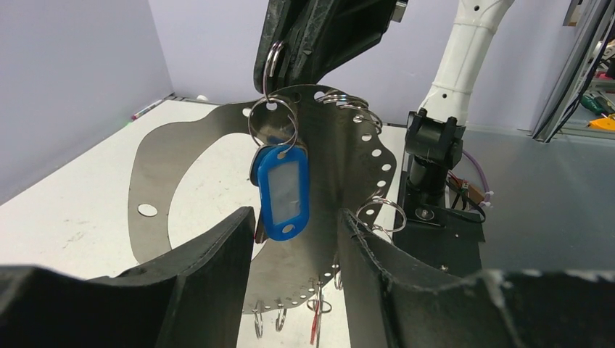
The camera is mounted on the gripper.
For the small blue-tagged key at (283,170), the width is 2 centimeters.
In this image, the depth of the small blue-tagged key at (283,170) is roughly 12 centimeters.
